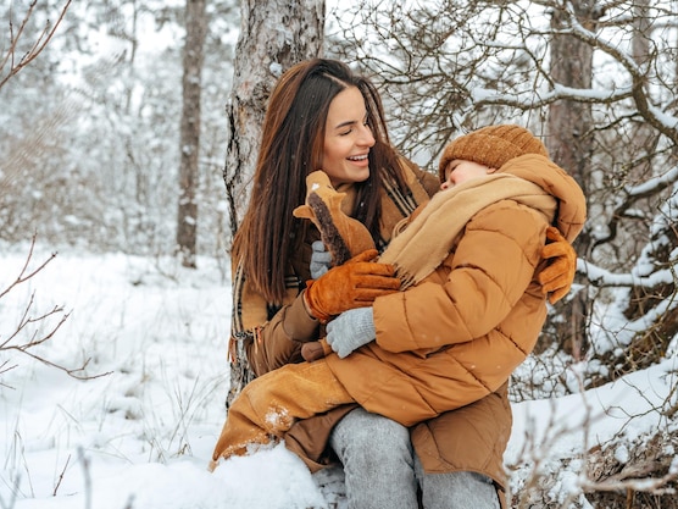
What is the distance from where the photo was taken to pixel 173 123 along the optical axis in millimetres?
18822

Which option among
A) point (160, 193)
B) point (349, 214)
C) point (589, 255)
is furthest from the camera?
point (160, 193)

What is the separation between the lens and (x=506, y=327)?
197 centimetres

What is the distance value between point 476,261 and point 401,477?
0.71 meters

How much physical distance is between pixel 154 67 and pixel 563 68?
18.0 metres

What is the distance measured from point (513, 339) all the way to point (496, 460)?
0.38 metres

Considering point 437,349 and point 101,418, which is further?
point 101,418

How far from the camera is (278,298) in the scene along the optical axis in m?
2.50

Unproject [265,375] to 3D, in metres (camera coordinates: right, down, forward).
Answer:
(-0.26, 0.43, 2.25)

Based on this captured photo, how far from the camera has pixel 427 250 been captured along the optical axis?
6.74 feet

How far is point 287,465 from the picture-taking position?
213cm

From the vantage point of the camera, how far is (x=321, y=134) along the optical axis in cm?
249

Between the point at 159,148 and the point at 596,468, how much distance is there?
15.3 metres

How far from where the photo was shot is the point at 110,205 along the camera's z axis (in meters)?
18.8

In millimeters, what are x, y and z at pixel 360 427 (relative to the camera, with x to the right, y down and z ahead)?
(69, 555, 2014)

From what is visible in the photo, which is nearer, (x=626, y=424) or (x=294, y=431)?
(x=294, y=431)

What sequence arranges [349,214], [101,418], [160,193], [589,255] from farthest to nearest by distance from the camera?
[160,193] > [589,255] > [101,418] > [349,214]

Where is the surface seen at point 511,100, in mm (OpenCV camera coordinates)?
(1025, -912, 3728)

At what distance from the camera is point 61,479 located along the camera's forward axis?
2244 millimetres

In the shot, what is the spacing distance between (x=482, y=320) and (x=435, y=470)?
0.48 meters

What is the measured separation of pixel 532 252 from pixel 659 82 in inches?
95.9

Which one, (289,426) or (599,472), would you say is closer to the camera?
(289,426)

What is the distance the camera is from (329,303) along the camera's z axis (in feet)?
6.97
